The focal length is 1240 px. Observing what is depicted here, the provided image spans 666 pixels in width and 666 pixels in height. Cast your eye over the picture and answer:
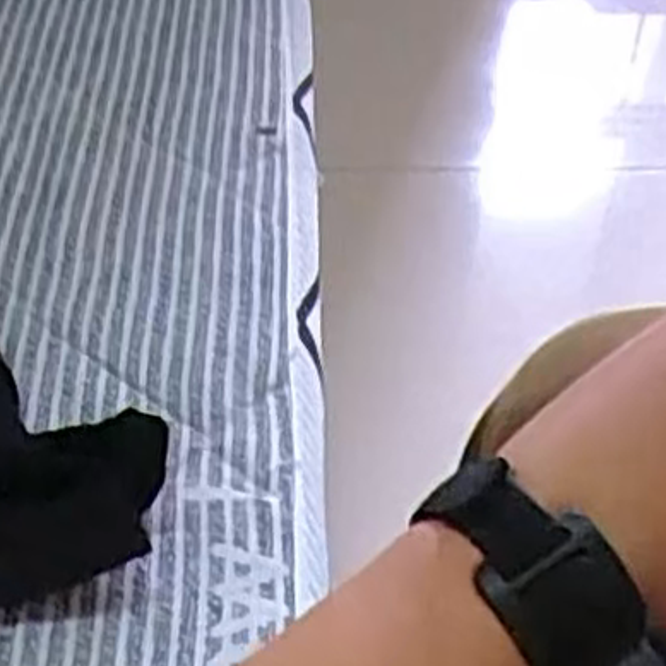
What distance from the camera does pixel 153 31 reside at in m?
0.648

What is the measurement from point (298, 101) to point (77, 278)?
0.172 m

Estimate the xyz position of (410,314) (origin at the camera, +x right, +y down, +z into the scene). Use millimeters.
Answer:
(96, -24, 1572)

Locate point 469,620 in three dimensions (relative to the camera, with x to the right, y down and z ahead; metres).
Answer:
(0.035, 0.074, 0.322)

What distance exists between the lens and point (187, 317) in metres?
0.490

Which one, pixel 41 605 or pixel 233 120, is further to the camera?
pixel 233 120

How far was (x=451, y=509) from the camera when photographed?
339mm

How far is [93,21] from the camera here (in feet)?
2.123

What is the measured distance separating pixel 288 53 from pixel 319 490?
0.296m

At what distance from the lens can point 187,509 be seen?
16.66 inches

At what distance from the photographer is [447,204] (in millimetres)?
1437

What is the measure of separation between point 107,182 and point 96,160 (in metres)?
0.017

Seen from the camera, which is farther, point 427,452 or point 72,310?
point 427,452

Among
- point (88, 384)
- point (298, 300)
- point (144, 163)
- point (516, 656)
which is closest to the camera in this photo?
point (516, 656)

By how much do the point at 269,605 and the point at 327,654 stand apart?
81mm

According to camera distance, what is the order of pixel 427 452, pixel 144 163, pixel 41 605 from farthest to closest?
pixel 427 452, pixel 144 163, pixel 41 605

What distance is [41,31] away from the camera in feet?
2.106

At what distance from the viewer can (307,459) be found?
446mm

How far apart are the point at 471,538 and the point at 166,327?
0.193 meters

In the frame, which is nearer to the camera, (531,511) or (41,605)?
(531,511)

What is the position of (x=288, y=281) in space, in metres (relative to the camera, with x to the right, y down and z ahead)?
(-0.019, -0.022, 0.518)

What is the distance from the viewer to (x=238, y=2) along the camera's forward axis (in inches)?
26.09
